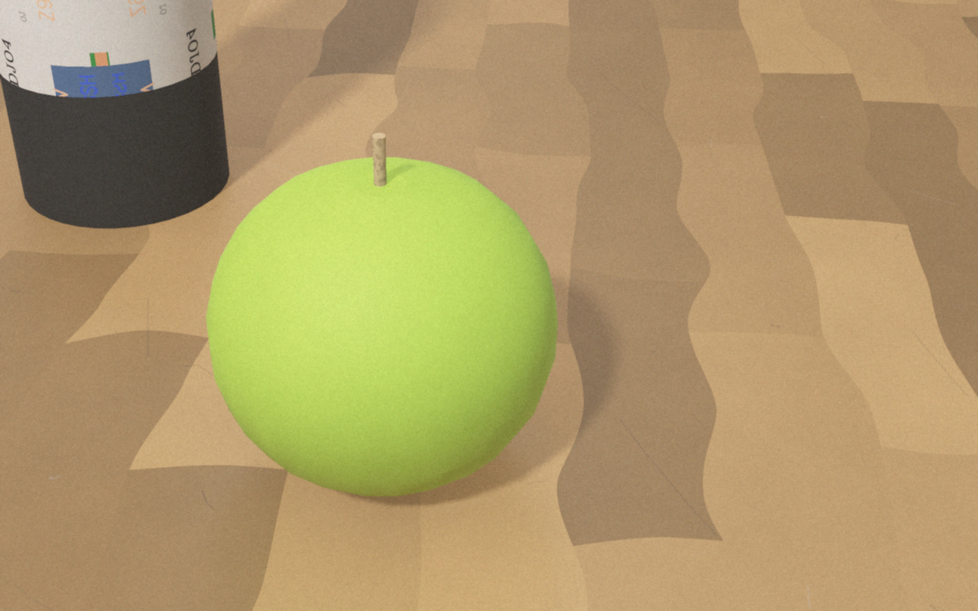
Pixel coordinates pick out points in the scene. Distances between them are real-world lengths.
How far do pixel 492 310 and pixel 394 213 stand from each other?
2.6cm

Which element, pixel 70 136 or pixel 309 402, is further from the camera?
pixel 70 136

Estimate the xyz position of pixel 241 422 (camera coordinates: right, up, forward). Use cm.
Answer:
(-4.9, -2.3, 25.1)

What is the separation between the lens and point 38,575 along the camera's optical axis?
249mm

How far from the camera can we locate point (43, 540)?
0.257 m

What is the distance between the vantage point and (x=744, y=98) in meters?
0.441

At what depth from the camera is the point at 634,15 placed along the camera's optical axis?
50.4 centimetres

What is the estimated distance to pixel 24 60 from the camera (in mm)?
335

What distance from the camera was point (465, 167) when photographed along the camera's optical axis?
1.294 feet

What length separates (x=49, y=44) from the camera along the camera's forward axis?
329 mm

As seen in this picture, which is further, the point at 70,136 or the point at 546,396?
the point at 70,136

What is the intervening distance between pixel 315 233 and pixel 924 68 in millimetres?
307

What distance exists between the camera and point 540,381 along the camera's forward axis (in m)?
0.254

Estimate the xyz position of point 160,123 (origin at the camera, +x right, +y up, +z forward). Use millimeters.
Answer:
(-89, 49, 348)

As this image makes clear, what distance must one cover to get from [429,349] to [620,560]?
0.204 feet

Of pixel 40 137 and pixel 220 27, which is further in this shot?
pixel 220 27

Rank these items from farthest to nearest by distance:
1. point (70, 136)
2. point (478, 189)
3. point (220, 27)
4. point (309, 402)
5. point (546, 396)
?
point (220, 27) > point (70, 136) > point (546, 396) > point (478, 189) > point (309, 402)

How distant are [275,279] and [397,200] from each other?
0.027 meters

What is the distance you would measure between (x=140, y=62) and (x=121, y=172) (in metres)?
0.032

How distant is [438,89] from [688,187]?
0.337 feet

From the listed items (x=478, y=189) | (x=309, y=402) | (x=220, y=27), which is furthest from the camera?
(x=220, y=27)

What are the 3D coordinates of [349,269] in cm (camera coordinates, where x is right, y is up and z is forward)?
(-2.5, 0.7, 23.2)

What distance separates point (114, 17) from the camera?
327 millimetres
